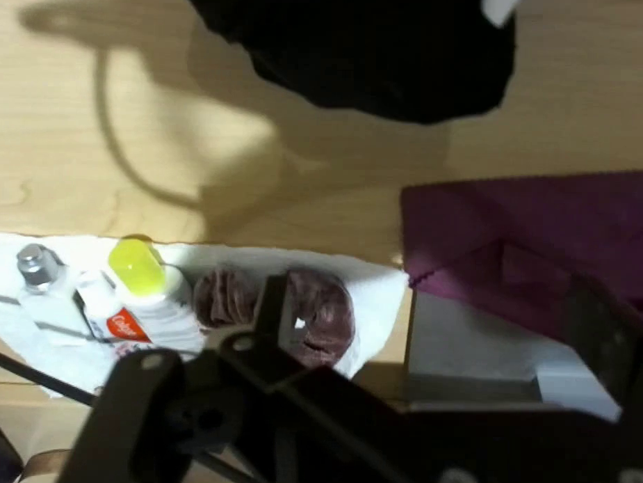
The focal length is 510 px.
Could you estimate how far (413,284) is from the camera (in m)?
0.28

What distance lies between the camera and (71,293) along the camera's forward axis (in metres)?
0.28

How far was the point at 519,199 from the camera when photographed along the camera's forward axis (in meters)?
0.24

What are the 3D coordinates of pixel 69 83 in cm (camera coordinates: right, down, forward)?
(-10.7, -6.7, 22.0)

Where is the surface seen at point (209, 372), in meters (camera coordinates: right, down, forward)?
(-0.025, 0.029, 0.113)

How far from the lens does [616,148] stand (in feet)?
0.74

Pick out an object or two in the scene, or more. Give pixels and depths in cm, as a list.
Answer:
- scrunchie (321,319): 28.2 cm
- purse (374,54): 18.6 cm

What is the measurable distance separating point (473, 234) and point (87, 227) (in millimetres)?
203

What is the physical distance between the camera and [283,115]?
8.83 inches

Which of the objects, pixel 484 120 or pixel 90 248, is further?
pixel 90 248

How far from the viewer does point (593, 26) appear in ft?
0.62

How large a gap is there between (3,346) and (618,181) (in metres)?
0.39

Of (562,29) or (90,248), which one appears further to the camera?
(90,248)

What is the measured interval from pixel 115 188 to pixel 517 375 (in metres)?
0.27

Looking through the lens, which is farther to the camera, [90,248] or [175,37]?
[90,248]

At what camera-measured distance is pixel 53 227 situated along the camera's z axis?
0.918 feet

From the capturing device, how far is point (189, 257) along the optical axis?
28.3cm
